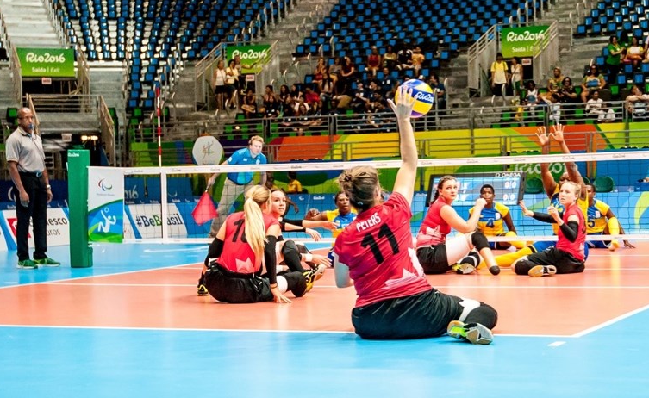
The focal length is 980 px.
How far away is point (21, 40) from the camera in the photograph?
29.6 metres

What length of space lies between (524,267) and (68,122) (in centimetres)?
1880

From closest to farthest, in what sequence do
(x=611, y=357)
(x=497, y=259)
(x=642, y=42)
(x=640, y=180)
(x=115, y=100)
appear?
1. (x=611, y=357)
2. (x=497, y=259)
3. (x=640, y=180)
4. (x=642, y=42)
5. (x=115, y=100)

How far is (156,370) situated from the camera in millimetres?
5231

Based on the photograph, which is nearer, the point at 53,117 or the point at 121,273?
the point at 121,273

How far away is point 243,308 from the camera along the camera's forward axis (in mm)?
8024

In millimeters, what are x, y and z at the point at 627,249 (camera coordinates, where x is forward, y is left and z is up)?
(14180, -4394, -732)

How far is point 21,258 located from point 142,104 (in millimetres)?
15532

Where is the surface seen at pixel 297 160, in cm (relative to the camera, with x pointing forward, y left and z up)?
(2203, 60, 87)

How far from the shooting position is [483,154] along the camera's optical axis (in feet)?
70.7

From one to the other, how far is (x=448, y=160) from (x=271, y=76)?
54.1ft

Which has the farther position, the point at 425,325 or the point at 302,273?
the point at 302,273

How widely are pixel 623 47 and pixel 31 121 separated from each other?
16088mm

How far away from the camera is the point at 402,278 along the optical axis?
5.92m

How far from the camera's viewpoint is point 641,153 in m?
11.2

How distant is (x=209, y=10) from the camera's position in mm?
32188

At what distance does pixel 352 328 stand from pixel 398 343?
752 mm

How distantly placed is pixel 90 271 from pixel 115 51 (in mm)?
19250

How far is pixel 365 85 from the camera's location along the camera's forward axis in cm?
2549

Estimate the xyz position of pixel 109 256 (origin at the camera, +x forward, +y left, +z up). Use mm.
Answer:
(15274, 3363, -898)

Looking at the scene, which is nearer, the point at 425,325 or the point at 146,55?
the point at 425,325

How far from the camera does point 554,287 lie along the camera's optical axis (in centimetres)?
913

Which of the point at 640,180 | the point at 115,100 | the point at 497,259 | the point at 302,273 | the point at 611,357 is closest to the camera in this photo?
the point at 611,357
